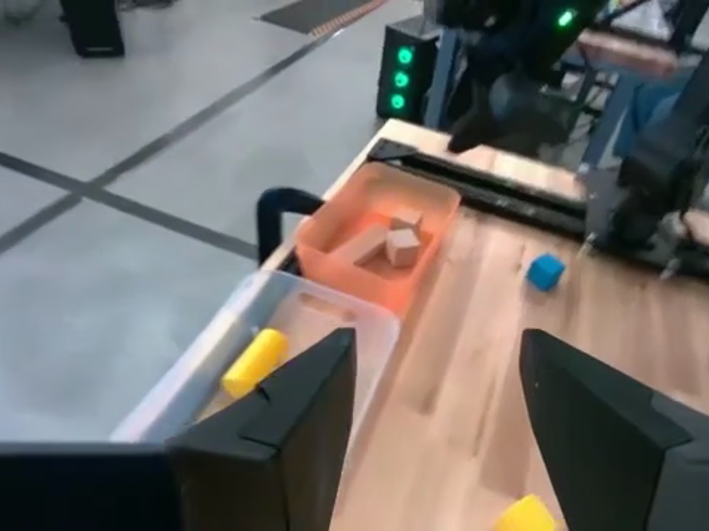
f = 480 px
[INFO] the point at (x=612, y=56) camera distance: 1.34m
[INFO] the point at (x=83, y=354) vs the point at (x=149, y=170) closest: the point at (x=83, y=354)
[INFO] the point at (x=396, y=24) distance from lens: 2.45m
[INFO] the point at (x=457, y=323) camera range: 0.51m
